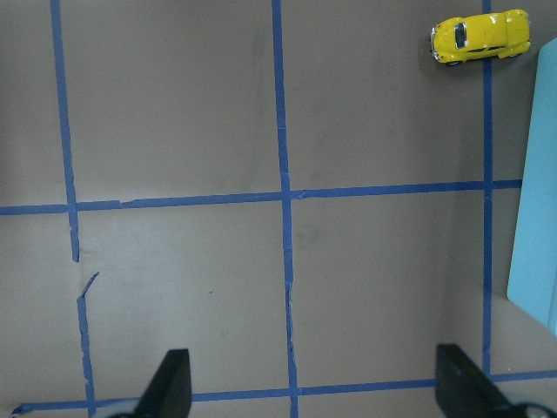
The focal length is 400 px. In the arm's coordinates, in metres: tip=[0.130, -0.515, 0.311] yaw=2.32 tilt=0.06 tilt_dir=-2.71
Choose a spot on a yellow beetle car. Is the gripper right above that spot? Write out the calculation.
Yellow beetle car: at (461, 39)
Spot straight below the gripper: (287, 248)
Error right in the image ≈ 0.186 m
Error up in the image ≈ 0.225 m
Image right, in the arm's axes = (cos(yaw), sin(yaw)) = (cos(2.32), sin(2.32)) = (-0.681, 0.732)
Image up, in the arm's axes = (-sin(yaw), cos(yaw)) = (-0.732, -0.681)
Move = error right × image right + error up × image up = 0.186 × (-0.681, 0.732) + 0.225 × (-0.732, -0.681) = (-0.291, -0.017) m
Goal = tip + move = (0.130, -0.515) + (-0.291, -0.017) = (-0.161, -0.532) m
Length of the move = √((-0.291)² + (-0.017)²) = 0.291 m
Lined up (within 0.02 m)? 0.291 ≥ 0.02, so no
